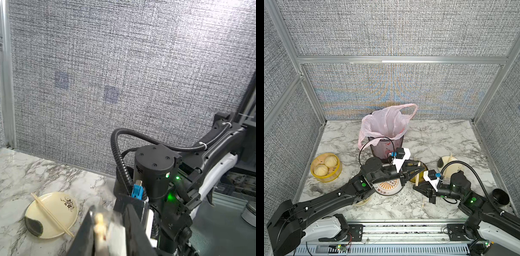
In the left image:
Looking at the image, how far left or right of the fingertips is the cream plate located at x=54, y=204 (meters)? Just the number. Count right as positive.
-0.177
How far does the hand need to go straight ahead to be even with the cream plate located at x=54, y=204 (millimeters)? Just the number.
254
